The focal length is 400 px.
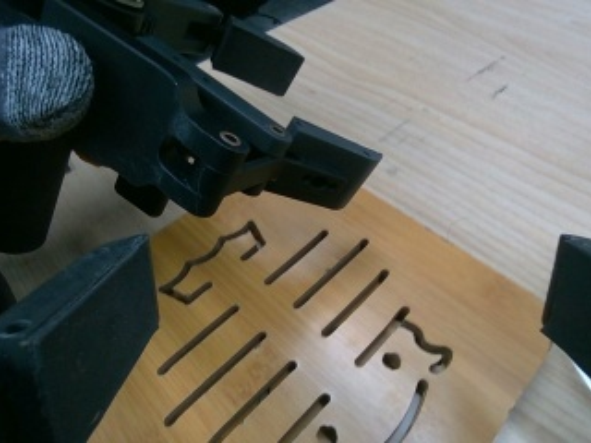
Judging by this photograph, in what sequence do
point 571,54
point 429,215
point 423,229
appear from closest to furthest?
point 423,229 < point 429,215 < point 571,54

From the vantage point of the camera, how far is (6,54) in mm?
87

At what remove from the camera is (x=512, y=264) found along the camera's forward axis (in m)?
0.164

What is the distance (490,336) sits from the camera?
133 millimetres

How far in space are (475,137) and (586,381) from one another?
13.1cm

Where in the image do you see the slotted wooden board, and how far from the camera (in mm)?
(309, 340), 138 mm

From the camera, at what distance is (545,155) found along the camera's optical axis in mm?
203

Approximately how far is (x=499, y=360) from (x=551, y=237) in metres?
0.074

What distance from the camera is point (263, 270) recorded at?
157 millimetres

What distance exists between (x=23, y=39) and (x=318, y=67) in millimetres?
208

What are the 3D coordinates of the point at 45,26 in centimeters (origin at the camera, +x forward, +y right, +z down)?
(9.9, -6.0, -4.7)

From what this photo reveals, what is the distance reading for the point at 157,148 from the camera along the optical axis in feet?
0.352

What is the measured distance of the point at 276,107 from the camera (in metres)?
0.245

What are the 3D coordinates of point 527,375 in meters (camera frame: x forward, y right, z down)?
(0.124, 0.074, 0.049)

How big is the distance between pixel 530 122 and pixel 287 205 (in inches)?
5.99

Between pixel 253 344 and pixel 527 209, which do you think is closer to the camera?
pixel 253 344

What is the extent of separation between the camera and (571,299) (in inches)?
3.00

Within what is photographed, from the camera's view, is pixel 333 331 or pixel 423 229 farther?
pixel 423 229
